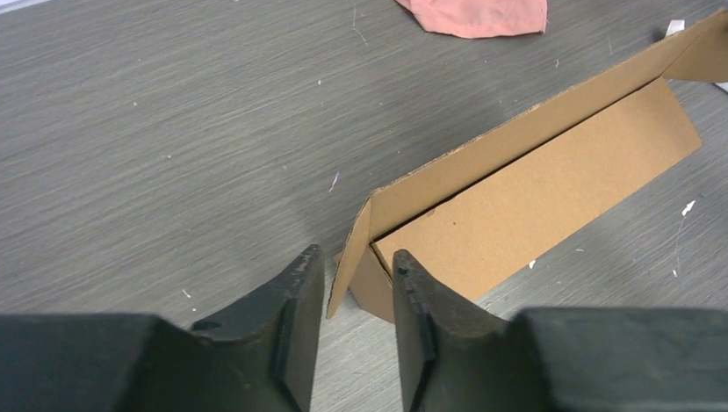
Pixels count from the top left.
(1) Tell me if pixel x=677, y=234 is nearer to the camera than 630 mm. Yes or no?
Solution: Yes
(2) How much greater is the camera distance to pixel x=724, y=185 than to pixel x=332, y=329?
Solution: 111 mm
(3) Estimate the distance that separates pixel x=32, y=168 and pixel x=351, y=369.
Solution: 380 mm
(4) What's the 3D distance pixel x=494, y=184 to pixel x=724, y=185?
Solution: 467 mm
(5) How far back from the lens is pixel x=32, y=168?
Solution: 377 mm
